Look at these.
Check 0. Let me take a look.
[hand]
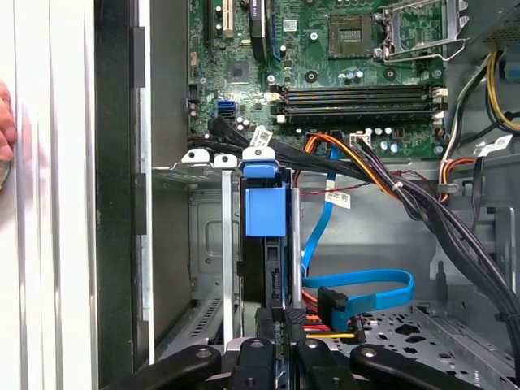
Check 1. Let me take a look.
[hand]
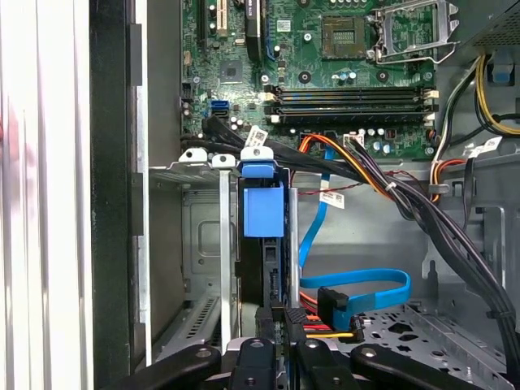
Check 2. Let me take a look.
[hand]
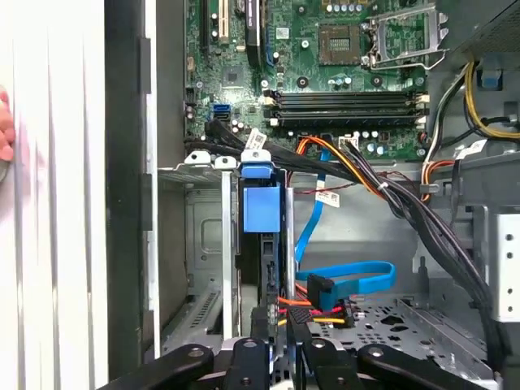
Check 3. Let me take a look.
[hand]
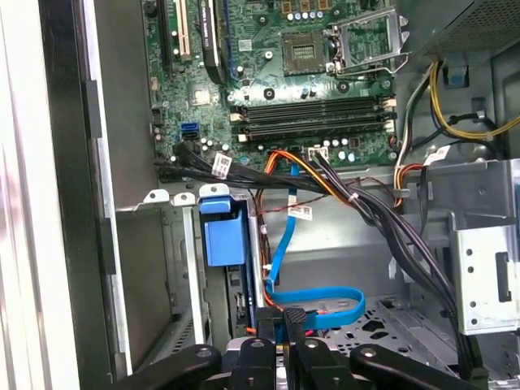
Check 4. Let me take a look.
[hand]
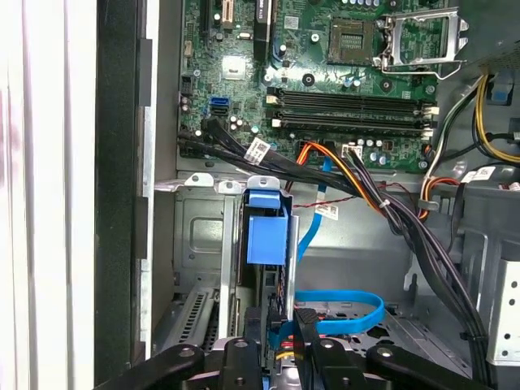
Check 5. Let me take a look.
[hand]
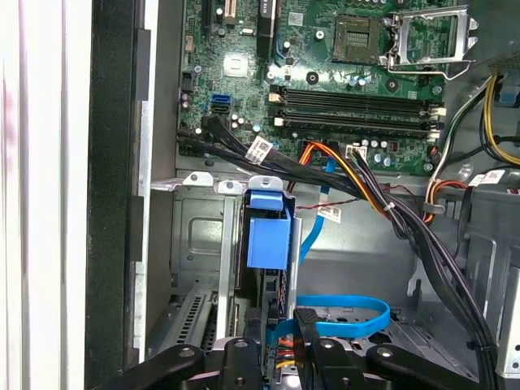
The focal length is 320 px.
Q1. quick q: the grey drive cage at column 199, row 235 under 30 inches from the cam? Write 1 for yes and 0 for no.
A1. 1

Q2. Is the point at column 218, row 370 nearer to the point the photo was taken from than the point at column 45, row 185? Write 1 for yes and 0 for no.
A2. 1

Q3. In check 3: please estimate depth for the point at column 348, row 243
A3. Close to 13.7 inches.

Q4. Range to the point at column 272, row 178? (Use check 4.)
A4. 6.8 inches, roughly.

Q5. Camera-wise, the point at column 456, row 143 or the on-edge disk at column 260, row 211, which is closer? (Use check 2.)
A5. Looks like the on-edge disk at column 260, row 211.

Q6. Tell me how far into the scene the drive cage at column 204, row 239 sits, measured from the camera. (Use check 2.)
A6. It's roughly 13.6 inches from the lens.

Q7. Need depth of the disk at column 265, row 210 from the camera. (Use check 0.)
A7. Approximately 6.8 inches.

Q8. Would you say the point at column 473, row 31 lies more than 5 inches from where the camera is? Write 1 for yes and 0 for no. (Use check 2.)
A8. 1

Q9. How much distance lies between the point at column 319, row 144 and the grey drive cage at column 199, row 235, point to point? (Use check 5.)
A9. Around 5.8 inches, point to point.

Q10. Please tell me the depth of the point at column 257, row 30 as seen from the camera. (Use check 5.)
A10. It's about 9.1 inches away.

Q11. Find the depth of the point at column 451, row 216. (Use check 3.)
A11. That's 9.6 inches.

